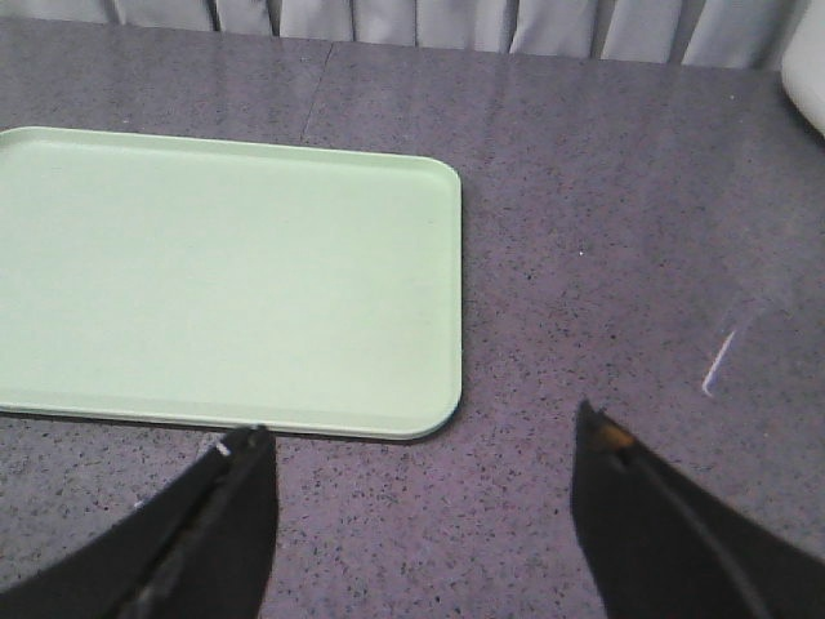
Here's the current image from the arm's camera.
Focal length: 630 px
How far forward is the light-green tray at (201,283), measured from the fingertips along where the gripper points? Use meters.
Answer:
Along the tool axis, the light-green tray at (201,283) sits beyond the tool tip by 0.288 m.
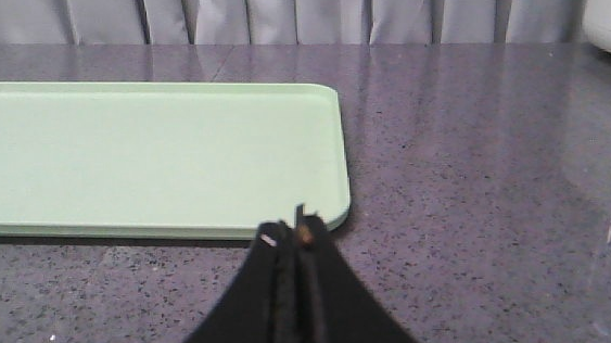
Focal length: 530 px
How far forward is the light-green tray at (125,160), measured from the fingertips along where the gripper points? Use meters.
Answer:
Along the tool axis, the light-green tray at (125,160) sits beyond the tool tip by 0.262 m.
